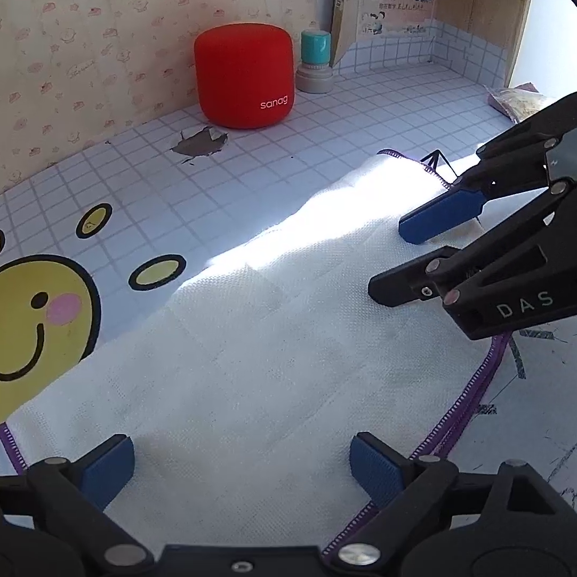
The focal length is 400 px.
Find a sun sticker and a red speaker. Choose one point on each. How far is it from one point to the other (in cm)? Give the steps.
Sun sticker: pixel (162, 270), depth ~ 21.3 cm
Red speaker: pixel (245, 63), depth ~ 23.1 cm
Offset across the image ~ 16.6 cm
Depth offset = 23.1 - 21.3 = 1.8 cm
Total distance = sqrt(offset across the image**2 + depth offset**2) = sqrt(16.6**2 + 1.8**2) = 16.7 cm
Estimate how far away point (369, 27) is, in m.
0.302
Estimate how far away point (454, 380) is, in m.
0.168
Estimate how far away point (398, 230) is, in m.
0.206
